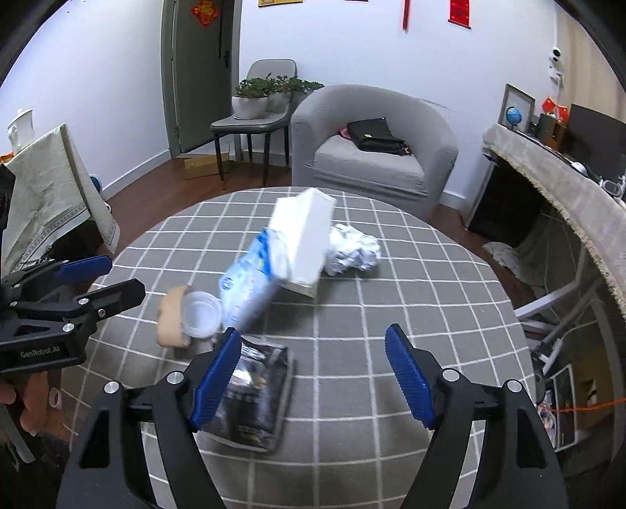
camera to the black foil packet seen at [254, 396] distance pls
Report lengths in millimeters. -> Roughly 124 mm.
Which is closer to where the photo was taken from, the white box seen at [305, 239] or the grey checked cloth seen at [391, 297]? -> The white box is the nearer one.
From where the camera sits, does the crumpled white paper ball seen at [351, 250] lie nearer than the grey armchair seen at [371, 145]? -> Yes
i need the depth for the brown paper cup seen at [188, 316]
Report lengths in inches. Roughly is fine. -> It's 7 in away.
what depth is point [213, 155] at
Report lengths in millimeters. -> That's 1623 mm.
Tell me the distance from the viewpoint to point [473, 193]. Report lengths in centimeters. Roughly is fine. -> About 120 cm from the camera.
